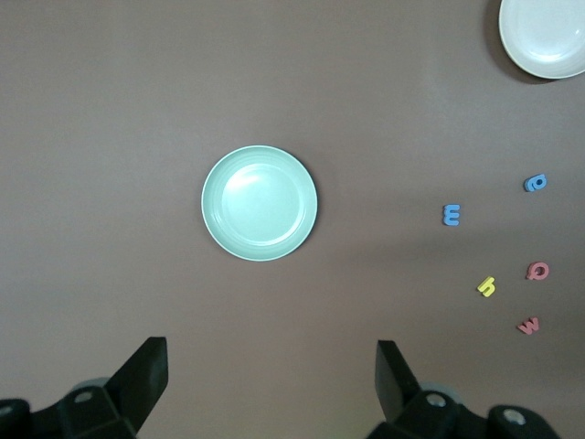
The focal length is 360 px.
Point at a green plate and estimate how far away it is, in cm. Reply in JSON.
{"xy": [259, 204], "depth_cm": 62.6}
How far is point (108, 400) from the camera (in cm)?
11.0
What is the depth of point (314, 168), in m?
0.625
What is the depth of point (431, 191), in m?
0.629
